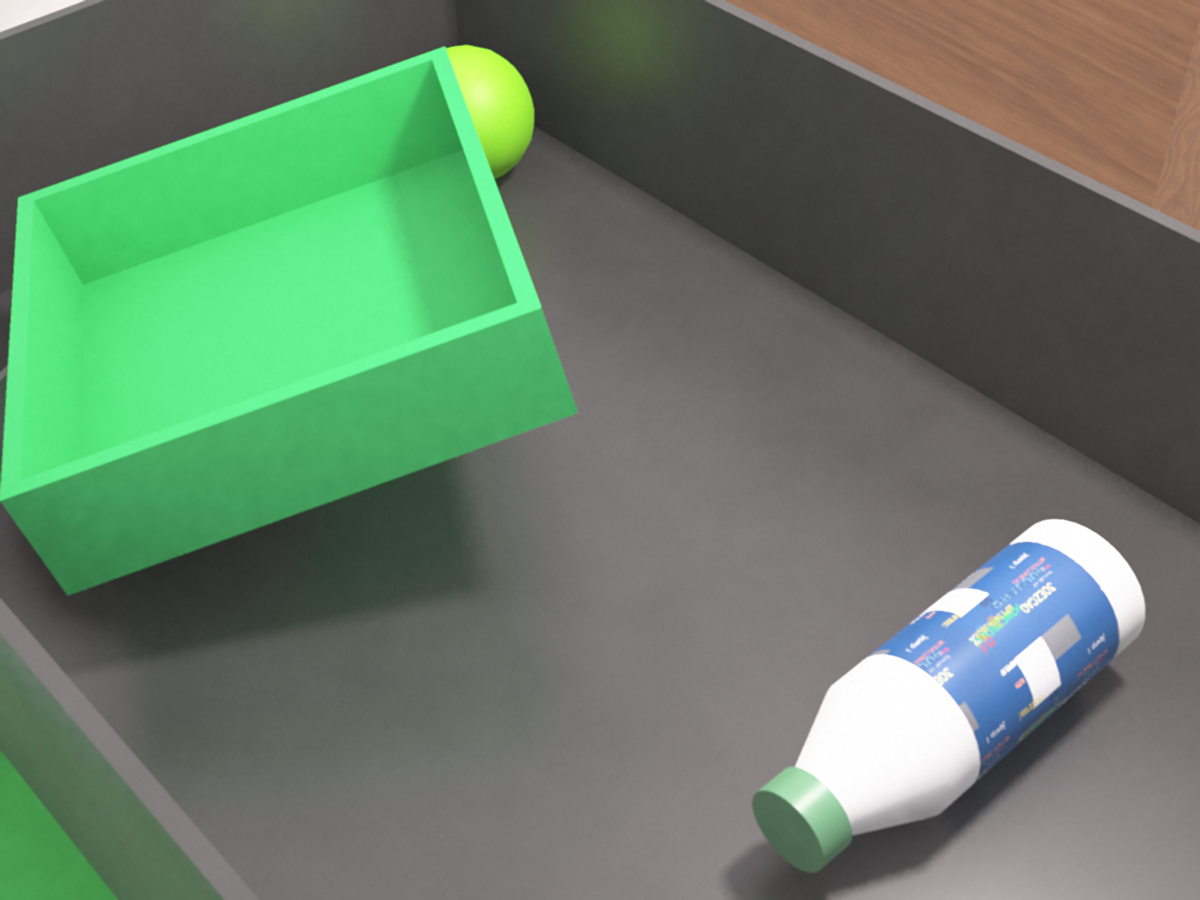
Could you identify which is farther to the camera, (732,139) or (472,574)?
(732,139)

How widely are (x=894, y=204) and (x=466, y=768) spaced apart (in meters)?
0.29

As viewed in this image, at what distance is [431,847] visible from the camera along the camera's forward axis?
0.53 m

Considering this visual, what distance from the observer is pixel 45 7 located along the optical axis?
2839 mm

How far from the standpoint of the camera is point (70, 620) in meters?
0.61

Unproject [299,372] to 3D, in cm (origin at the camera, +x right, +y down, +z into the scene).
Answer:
(-11.3, -2.9, 61.5)

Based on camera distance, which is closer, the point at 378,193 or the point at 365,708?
the point at 365,708

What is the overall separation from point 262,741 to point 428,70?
0.925 feet

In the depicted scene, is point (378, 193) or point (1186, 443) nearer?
point (1186, 443)

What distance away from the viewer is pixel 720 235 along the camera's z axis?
77.8cm

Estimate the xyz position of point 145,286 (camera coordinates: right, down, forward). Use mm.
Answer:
(-190, -68, 685)

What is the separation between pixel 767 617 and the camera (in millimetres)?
604

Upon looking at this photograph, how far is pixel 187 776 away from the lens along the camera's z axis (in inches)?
21.89

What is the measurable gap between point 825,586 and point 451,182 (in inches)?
9.05

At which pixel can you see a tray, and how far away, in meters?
(259, 309), 0.652 meters

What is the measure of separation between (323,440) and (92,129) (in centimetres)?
28.2

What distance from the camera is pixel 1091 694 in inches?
22.64

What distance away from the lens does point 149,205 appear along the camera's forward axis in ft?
2.24
